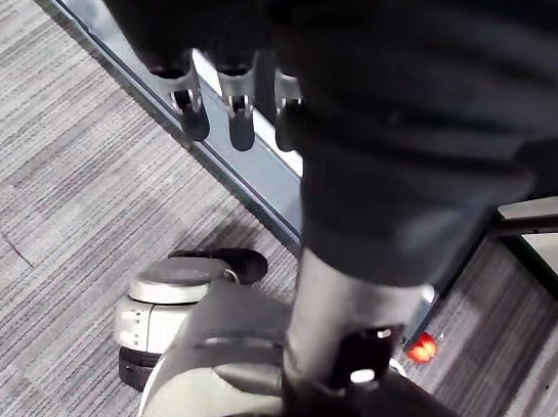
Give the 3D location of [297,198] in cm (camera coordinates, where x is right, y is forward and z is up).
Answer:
(2.9, 49.4, 1.5)

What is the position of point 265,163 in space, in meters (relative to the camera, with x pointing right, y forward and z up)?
(-0.021, 0.493, 0.072)

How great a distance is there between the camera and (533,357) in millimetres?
702

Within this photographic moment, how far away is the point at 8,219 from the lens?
520mm

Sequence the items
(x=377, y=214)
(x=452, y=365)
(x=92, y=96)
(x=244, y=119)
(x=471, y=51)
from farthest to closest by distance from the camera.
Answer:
(x=452, y=365) → (x=92, y=96) → (x=244, y=119) → (x=377, y=214) → (x=471, y=51)

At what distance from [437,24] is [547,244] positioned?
0.851 metres

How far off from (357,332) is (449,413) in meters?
0.050

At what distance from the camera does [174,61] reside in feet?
0.343

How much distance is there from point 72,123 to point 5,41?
0.196 metres

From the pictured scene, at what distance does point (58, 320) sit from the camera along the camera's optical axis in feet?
1.677

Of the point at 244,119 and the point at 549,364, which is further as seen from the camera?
the point at 549,364

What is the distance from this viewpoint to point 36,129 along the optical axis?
1.823 ft

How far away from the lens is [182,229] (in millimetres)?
581

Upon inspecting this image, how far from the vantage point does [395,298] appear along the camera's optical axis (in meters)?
0.084

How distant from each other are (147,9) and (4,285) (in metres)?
0.628

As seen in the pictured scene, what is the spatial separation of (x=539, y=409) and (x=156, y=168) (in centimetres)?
98.0

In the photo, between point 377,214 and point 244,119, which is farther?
point 244,119

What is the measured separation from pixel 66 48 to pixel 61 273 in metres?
0.422

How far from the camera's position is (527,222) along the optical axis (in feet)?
1.563

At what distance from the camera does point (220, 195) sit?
609mm

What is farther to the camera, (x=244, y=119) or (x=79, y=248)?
(x=79, y=248)

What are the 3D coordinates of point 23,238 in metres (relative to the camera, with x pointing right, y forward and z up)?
(-0.436, 0.520, -0.052)

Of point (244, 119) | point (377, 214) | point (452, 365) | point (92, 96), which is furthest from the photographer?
point (452, 365)
